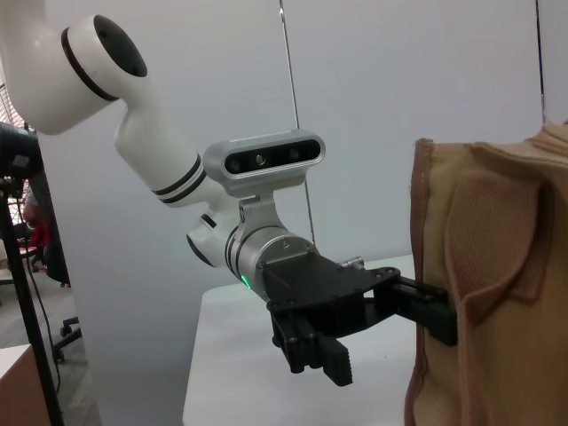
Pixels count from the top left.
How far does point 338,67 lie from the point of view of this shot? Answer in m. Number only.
0.835
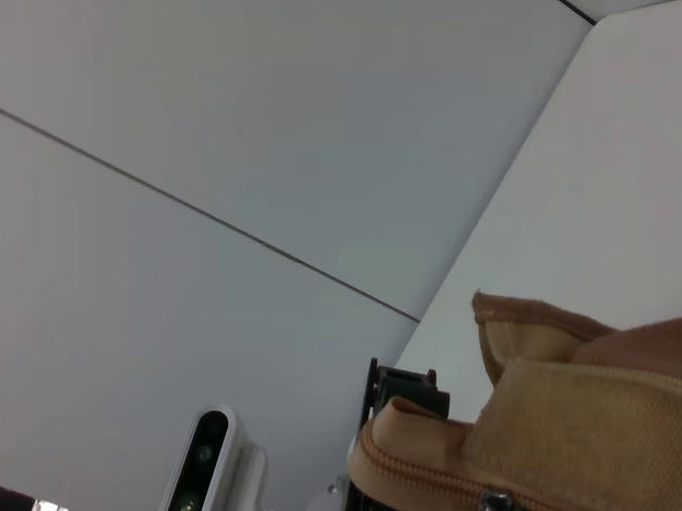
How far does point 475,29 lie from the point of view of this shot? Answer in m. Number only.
0.739
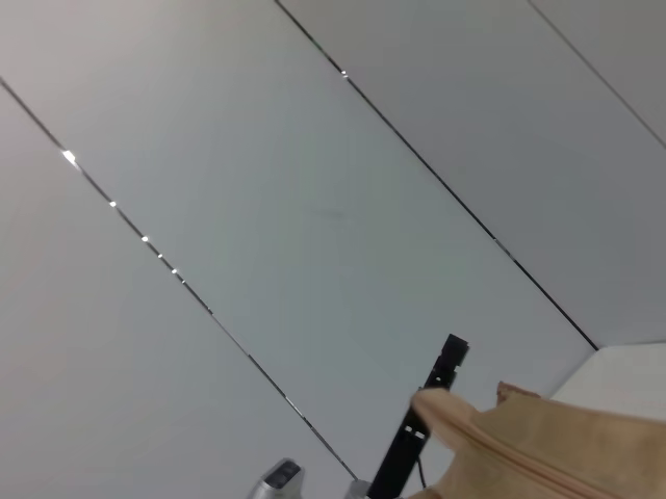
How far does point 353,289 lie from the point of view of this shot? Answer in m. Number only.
0.942
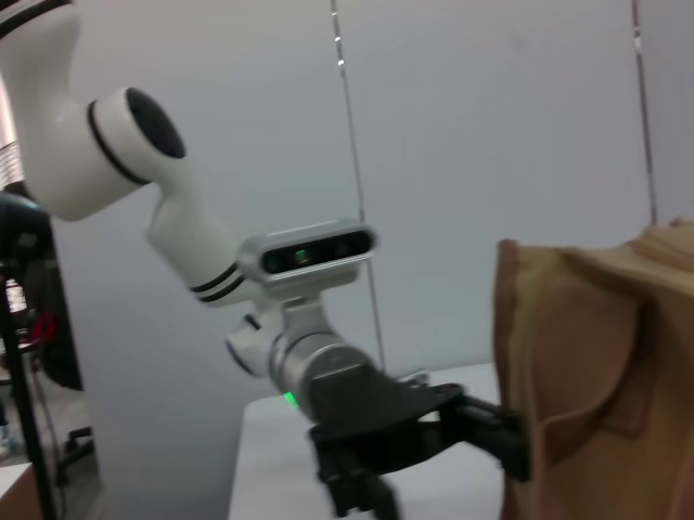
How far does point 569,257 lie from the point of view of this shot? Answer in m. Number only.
0.315
